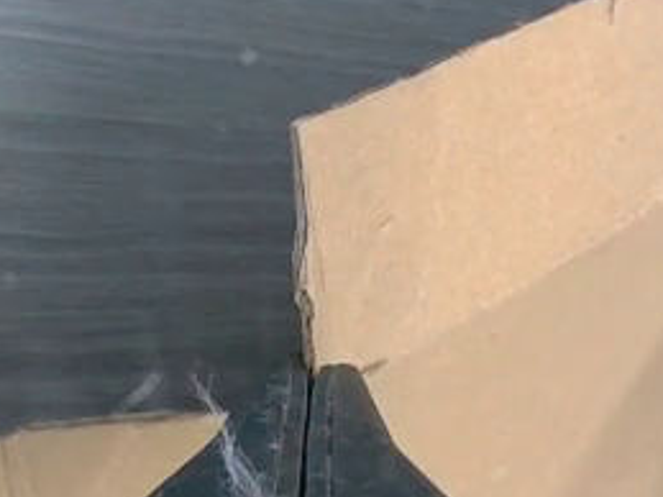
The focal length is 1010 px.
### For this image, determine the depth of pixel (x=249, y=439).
roughly 109 millimeters

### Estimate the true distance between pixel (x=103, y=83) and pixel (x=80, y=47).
roughly 13 millimeters

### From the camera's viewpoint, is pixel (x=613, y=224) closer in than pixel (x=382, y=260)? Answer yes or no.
no

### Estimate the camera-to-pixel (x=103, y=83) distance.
roughly 323 millimeters

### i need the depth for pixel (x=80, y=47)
roughly 320 millimeters

